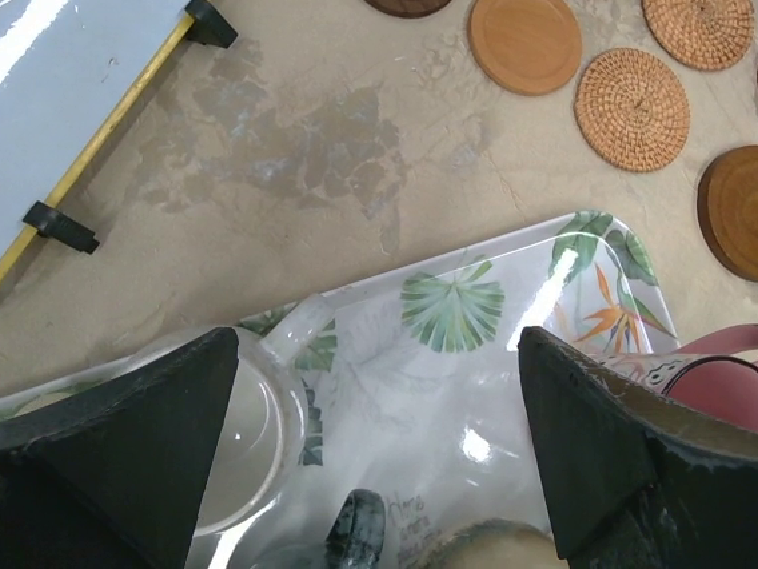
- With the photo rotated by one half turn, is the off-white cup @ 239,436 to the left or right of the red cup @ 733,382?
- Right
- If the off-white cup @ 239,436 were stacked directly on top of the red cup @ 733,382, which way would the off-white cup @ 239,436 have to shift sideways in the image: left or right?
- Right
